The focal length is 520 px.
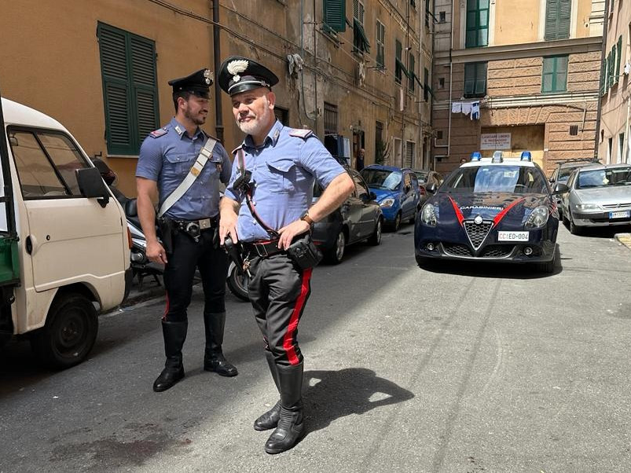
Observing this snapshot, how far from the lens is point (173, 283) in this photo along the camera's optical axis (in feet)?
11.2

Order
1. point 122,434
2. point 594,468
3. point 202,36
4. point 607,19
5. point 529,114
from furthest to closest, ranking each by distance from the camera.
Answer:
1. point 529,114
2. point 607,19
3. point 202,36
4. point 122,434
5. point 594,468

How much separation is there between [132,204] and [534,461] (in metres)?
3.75

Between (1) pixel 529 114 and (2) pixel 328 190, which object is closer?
(2) pixel 328 190

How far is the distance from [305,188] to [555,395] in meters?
2.08

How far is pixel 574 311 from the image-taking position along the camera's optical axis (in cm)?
511

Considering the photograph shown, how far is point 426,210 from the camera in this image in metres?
7.14

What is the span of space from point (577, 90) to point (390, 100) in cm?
1349

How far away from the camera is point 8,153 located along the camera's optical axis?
3.39m

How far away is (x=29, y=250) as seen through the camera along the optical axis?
3.48m

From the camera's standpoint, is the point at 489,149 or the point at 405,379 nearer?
the point at 405,379

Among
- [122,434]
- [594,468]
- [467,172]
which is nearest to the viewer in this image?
[594,468]

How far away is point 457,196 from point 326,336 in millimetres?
3760

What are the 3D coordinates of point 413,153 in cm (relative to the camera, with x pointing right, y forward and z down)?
(543, 2836, -458)

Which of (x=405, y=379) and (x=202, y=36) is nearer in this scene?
(x=405, y=379)

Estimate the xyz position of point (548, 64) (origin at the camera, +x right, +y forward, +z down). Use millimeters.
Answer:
(13613, 29712, -10095)

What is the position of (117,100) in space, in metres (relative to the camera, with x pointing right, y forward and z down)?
(-3.12, 8.32, -2.14)

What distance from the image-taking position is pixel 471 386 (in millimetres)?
3408

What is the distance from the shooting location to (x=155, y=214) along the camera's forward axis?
3.48 metres

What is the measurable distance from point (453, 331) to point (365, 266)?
3240mm

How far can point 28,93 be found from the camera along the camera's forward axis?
22.5 ft

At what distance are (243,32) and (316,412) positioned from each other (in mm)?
10169

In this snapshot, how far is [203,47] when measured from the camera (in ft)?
33.7
